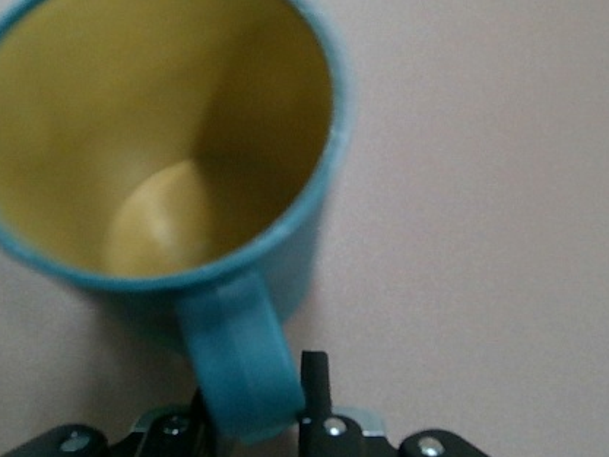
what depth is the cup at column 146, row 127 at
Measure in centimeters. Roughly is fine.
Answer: Approx. 17 centimeters
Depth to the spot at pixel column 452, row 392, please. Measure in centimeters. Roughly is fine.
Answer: Approx. 20 centimeters
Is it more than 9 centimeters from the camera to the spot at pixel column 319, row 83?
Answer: Yep
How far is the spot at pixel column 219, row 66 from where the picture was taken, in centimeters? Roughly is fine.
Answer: Approx. 16 centimeters
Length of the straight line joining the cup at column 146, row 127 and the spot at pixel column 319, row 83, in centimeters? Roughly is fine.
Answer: Approx. 6 centimeters
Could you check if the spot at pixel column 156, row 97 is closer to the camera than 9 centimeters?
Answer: Nope
